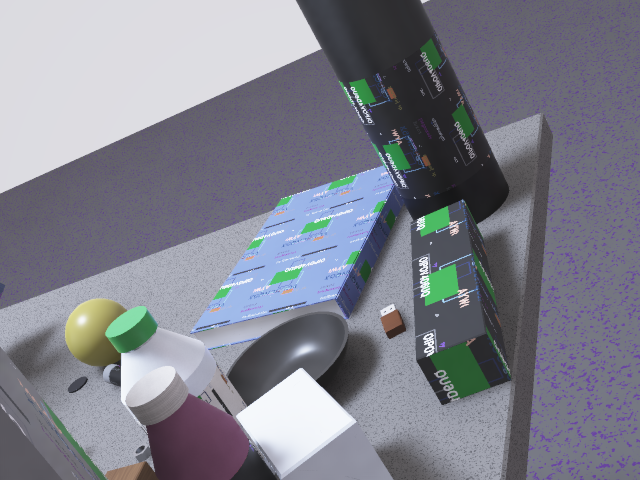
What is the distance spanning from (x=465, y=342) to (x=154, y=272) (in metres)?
0.574

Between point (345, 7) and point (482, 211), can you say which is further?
point (482, 211)

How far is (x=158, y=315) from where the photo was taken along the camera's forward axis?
3.019ft

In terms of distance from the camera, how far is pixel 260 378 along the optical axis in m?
0.686

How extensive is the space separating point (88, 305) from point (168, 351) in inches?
12.85

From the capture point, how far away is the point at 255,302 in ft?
2.542

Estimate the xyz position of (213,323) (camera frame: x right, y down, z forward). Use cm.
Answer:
(-9.4, 7.4, 78.2)

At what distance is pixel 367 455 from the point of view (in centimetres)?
47.0

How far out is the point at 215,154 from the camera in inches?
175.05

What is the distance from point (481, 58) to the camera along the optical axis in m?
3.642

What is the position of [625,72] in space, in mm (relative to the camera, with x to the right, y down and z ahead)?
(977, -536, 2817)

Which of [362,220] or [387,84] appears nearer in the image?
[387,84]

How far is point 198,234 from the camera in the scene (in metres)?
3.550

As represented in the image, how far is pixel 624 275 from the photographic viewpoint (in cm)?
192.5

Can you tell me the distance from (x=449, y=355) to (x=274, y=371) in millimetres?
190

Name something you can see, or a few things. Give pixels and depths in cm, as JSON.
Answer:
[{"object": "ball", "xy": [92, 332], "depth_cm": 83.3}, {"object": "box", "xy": [455, 306], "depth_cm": 57.4}]

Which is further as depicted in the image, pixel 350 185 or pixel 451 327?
pixel 350 185

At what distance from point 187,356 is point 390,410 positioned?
140 mm
